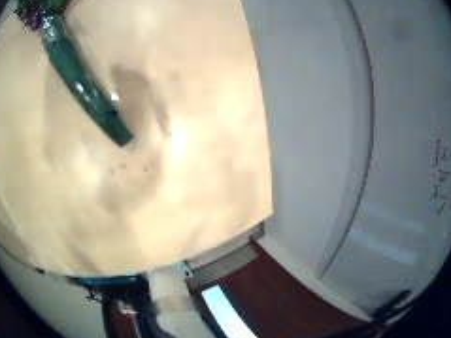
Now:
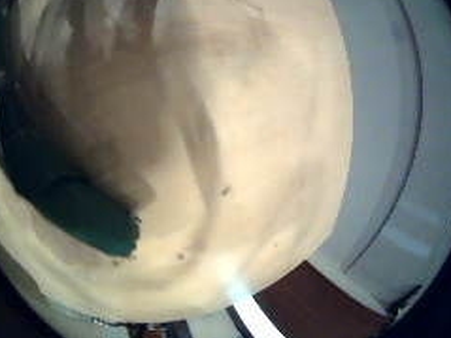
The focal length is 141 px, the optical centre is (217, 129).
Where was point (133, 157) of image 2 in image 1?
[136, 116]
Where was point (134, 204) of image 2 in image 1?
[132, 135]
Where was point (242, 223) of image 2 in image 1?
[177, 157]
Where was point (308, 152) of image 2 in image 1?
[215, 129]
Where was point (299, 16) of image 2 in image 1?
[215, 62]
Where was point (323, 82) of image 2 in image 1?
[227, 94]
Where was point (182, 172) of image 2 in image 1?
[152, 124]
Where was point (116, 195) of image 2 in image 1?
[126, 130]
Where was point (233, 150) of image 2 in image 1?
[172, 119]
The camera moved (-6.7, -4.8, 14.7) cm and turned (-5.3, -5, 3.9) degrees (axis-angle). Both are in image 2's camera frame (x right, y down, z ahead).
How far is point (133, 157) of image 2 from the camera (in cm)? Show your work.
Same point in image 1: (136, 116)
Lens distortion: too large to triangulate
Depth ≈ 6.9 cm
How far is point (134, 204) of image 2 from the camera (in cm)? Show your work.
Same point in image 1: (132, 135)
Lens distortion: too large to triangulate
Depth ≈ 7.2 cm
